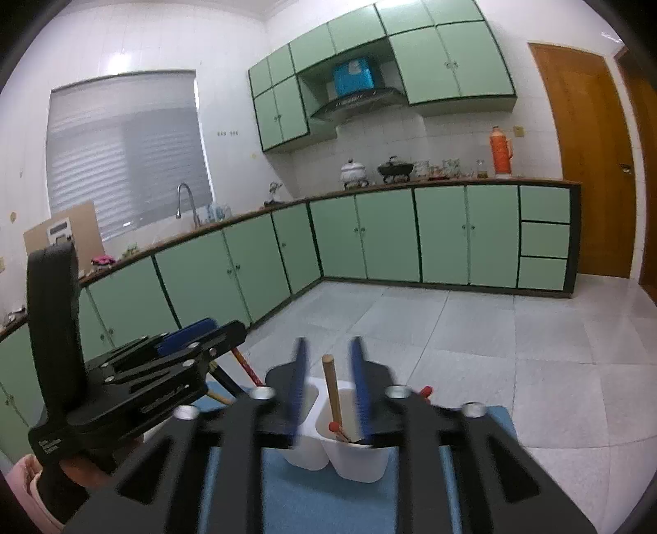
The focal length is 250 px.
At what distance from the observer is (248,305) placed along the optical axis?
66.57 inches

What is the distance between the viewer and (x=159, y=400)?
91mm

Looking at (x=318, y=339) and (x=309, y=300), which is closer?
(x=318, y=339)

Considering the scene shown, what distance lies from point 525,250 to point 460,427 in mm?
1738

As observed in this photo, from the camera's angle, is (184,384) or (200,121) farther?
(200,121)

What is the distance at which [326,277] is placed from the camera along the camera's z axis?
2383mm

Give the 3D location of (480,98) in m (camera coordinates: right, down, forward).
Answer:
(1.006, -1.204, 1.119)

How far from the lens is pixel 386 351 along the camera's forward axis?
126.3cm

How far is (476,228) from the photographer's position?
1.430 metres

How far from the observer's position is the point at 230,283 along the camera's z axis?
61.89 inches

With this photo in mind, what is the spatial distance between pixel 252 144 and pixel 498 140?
86.35 inches

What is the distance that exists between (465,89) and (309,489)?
6.532ft

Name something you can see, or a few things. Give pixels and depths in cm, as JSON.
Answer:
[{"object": "holder", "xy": [357, 461], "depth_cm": 21.2}, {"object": "plain wooden chopstick", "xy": [331, 390], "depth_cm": 15.9}]

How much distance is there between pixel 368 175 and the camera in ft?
7.458

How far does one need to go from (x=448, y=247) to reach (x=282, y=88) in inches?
81.10

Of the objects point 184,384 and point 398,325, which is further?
point 398,325

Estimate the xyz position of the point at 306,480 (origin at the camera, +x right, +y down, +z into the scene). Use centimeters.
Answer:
(-2.9, 26.7, 25.8)

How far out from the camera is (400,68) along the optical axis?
1.279 meters
